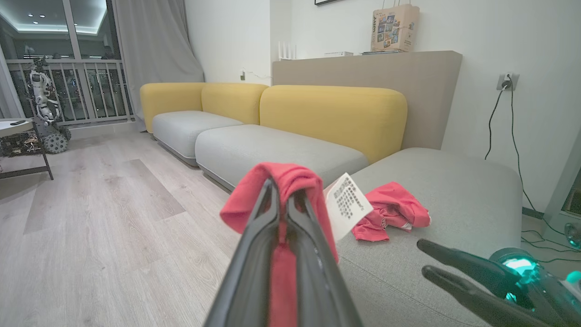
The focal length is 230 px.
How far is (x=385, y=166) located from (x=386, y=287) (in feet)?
2.054

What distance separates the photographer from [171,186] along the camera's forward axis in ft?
5.011

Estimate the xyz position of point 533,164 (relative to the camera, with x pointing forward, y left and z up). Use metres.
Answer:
(1.155, -1.303, -0.006)

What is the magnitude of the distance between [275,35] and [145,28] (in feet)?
6.326

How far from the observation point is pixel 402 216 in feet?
1.778

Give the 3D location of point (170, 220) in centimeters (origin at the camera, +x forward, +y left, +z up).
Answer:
(118.1, 63.2, -30.1)

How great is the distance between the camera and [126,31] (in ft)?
8.737

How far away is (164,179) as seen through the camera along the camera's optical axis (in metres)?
1.636

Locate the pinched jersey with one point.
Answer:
[239,212]

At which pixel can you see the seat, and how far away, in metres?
(438,181), 0.819 metres

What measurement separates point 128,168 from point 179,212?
927mm

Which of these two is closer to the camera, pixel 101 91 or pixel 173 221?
pixel 173 221

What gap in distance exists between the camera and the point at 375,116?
47.90 inches

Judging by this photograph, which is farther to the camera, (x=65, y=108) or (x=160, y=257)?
(x=65, y=108)

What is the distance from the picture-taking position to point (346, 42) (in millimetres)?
1866

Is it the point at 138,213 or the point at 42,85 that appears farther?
the point at 42,85

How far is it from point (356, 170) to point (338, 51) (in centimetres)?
127.2

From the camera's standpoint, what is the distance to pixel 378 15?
150.5cm

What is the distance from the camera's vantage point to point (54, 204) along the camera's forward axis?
128.0cm

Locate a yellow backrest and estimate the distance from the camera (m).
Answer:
(332,112), 1.409 m
